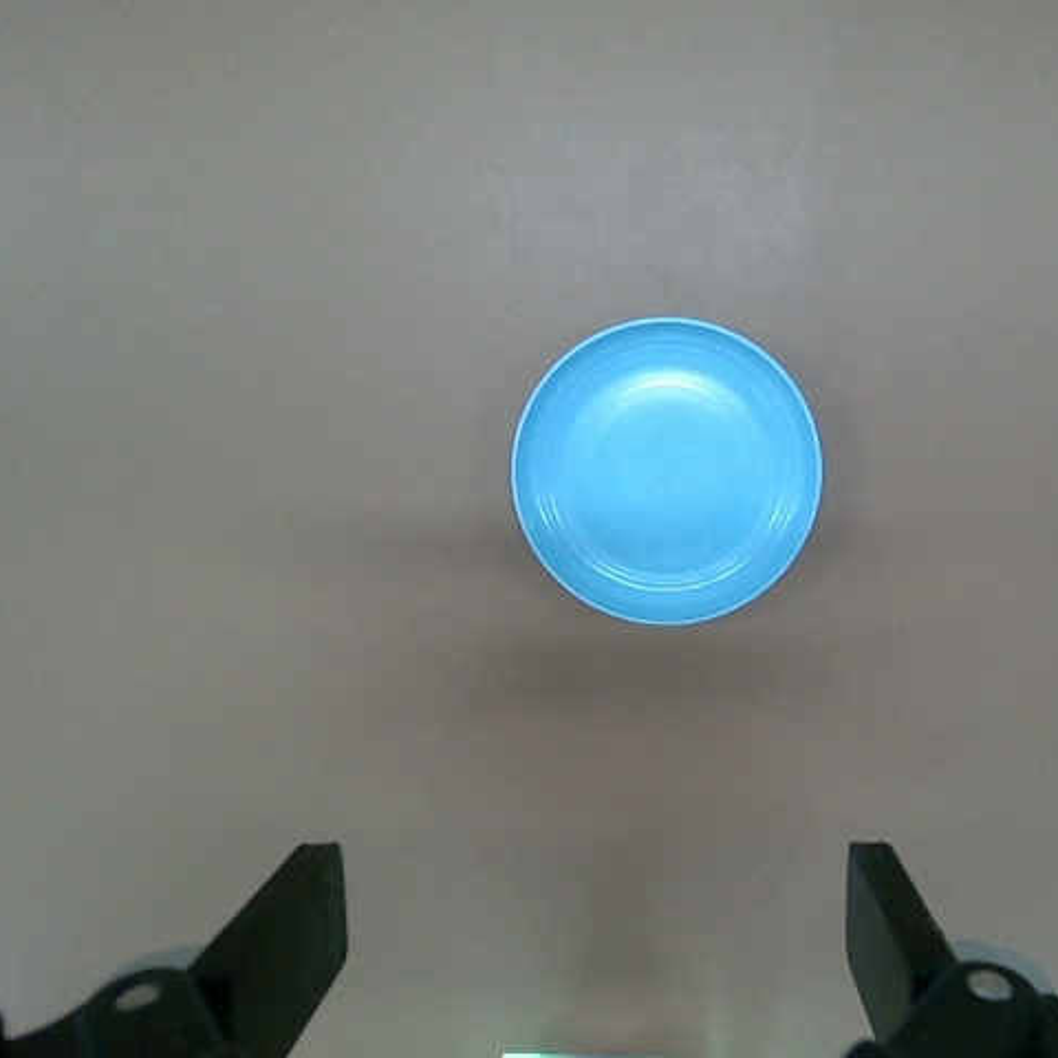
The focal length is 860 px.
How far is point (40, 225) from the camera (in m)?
0.529
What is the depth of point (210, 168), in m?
0.523
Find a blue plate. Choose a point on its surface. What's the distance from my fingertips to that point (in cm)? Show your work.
Where the fingertips would meet: pixel (599, 861), depth: about 16.4 cm
Blue plate: pixel (668, 452), depth: about 55.8 cm
Ahead = object depth - fingertip depth = 55.8 - 16.4 = 39.4 cm
Right of the fingertips: about 2.1 cm
Down from the fingertips: about -11.8 cm
Total distance = sqrt(ahead^2 + right^2 + down^2) = sqrt(39.4^2 + 2.1^2 + (-11.8)^2) = 41.2 cm
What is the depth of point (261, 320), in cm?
54.3
